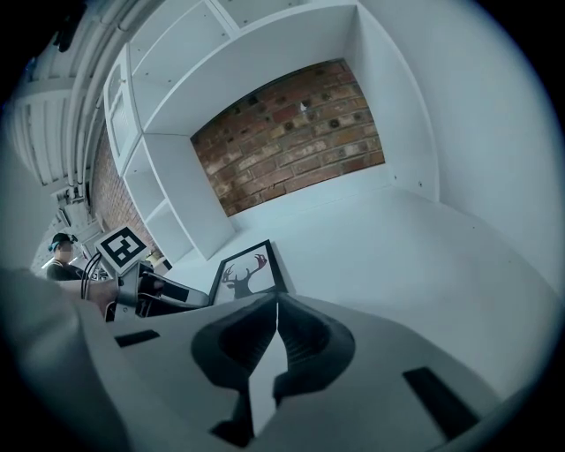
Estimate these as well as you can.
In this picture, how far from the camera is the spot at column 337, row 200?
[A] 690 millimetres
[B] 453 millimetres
[B] 453 millimetres
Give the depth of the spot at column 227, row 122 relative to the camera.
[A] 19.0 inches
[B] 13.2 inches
[A] 19.0 inches
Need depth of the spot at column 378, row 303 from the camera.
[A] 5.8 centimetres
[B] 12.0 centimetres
[B] 12.0 centimetres
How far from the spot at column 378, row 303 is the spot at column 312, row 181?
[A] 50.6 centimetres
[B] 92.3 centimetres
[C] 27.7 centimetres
[A] 50.6 centimetres
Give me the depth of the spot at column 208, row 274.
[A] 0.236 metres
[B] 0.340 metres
[B] 0.340 metres
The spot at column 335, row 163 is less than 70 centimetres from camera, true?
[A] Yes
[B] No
[A] Yes
